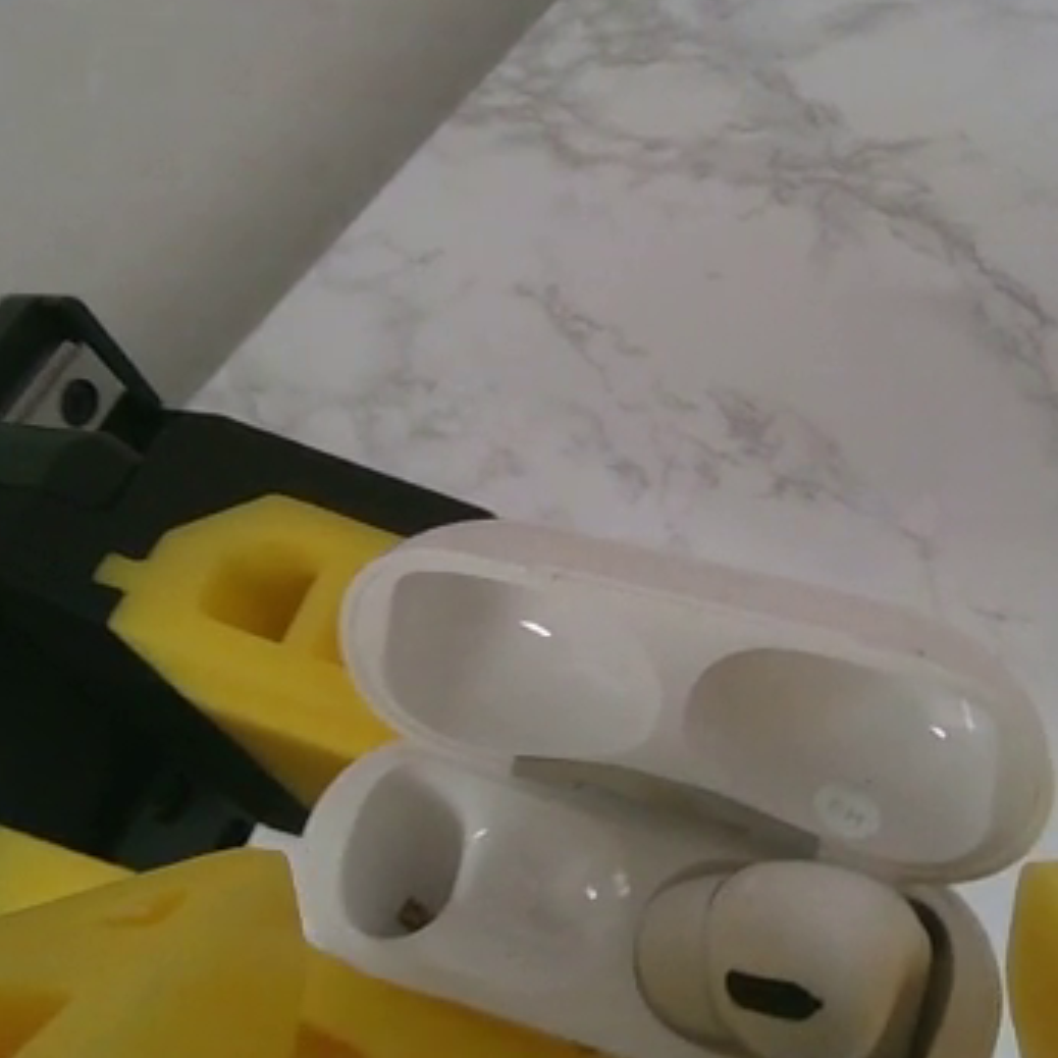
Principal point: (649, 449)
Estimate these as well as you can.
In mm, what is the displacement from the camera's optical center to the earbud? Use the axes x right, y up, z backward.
[10, -37, -88]
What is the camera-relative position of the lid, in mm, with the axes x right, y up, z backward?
[17, -22, -97]
